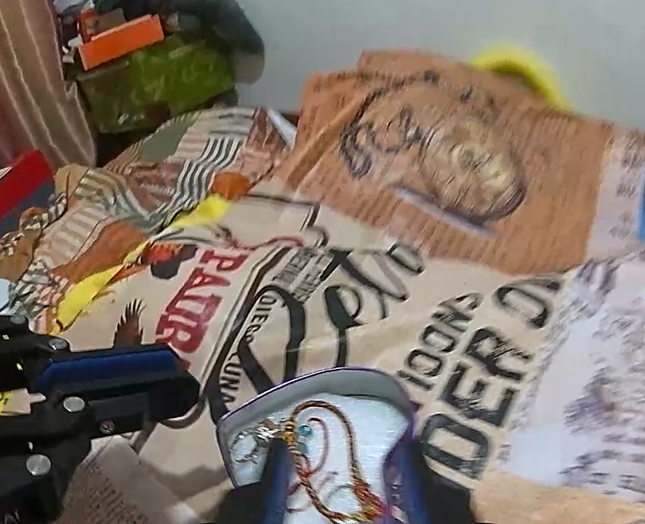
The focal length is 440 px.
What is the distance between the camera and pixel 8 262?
2.253 feet

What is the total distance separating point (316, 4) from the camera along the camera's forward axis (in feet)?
4.29

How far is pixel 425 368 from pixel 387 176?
0.27 metres

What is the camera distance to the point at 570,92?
1055mm

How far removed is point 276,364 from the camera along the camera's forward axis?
260 millimetres

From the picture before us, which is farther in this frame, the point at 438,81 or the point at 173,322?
the point at 438,81

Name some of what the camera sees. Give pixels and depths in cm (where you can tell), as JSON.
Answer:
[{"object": "heart-shaped tray", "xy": [394, 401], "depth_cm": 21.0}, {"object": "red-and-gold thread bracelet", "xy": [335, 480]}, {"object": "bedspread", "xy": [600, 373], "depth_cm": 22.6}]

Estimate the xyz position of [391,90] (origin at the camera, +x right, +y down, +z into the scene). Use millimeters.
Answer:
(81, -212, 503)

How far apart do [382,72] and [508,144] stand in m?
0.19

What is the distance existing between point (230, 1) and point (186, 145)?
2.378ft

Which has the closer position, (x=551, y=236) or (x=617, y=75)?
(x=551, y=236)

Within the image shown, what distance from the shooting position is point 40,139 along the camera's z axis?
1.42 meters

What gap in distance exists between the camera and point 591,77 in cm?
98.9

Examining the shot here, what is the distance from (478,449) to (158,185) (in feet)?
2.84

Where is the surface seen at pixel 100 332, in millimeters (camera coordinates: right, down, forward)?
(-174, 48, 308)

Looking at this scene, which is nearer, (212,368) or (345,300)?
(212,368)

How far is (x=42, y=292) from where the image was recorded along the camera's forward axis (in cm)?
62.2

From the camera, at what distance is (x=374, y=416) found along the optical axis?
21.3 centimetres
